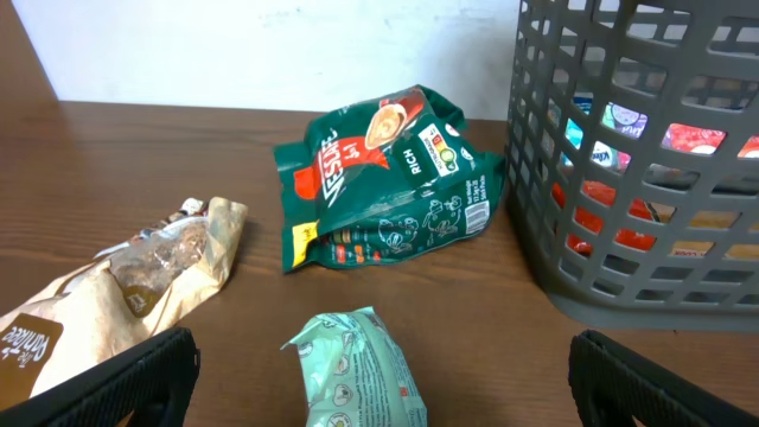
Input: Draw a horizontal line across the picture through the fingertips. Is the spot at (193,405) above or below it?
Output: Below.
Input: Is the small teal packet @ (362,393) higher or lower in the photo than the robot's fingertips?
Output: Lower.
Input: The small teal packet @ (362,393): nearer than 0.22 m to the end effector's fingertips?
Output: Yes.
